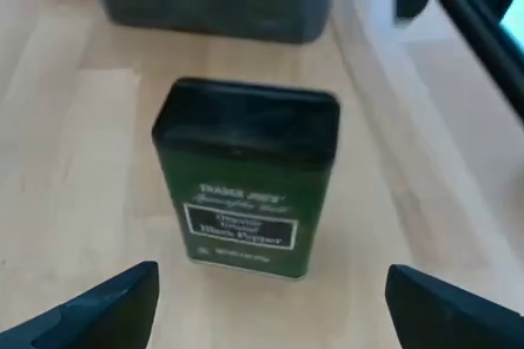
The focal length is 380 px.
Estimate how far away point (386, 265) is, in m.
0.178
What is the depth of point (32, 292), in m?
0.176
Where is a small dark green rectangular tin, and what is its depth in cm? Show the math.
Pixel: (245, 177)
Endpoints: (159, 160), (326, 188)
Span in pixels = sqrt((326 - 159)**2 + (188 - 160)**2) = 169 px
Actual span ~ 5.5 cm
Distance = focal length * actual span / span in pixels = 380 * 5.5 / 169 = 12.4 cm
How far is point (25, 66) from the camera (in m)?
0.278
